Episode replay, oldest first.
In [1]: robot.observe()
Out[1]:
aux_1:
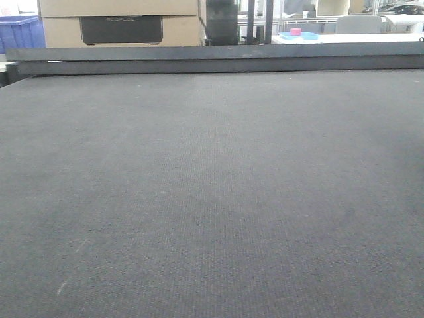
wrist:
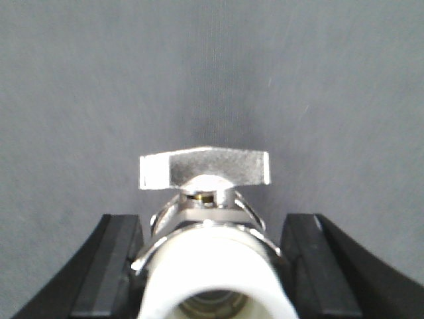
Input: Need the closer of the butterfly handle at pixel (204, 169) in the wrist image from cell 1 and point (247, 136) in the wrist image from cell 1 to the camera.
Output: the butterfly handle at pixel (204, 169) in the wrist image from cell 1
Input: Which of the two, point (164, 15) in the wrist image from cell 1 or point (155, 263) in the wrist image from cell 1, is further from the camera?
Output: point (164, 15) in the wrist image from cell 1
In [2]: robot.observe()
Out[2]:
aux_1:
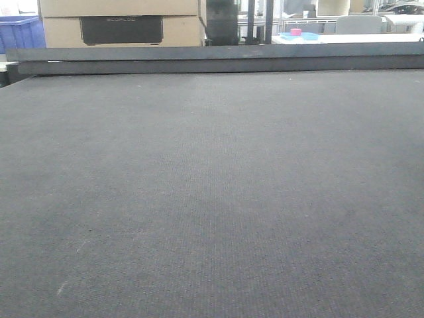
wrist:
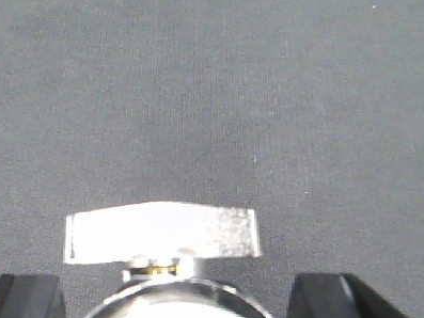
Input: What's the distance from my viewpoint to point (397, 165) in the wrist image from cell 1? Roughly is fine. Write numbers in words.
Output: thirty-one centimetres
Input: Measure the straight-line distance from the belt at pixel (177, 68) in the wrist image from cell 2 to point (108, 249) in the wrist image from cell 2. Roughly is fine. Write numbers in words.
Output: thirty-five centimetres
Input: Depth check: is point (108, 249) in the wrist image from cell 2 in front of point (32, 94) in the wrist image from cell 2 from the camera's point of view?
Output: yes
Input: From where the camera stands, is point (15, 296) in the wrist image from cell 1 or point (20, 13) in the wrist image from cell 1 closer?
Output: point (15, 296) in the wrist image from cell 1
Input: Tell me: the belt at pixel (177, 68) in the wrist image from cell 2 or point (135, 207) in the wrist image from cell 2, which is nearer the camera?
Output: point (135, 207) in the wrist image from cell 2
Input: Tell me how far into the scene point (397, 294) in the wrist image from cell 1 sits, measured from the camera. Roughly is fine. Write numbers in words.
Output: seven centimetres
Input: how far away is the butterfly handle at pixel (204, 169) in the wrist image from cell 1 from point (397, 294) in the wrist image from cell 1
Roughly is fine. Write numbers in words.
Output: six centimetres
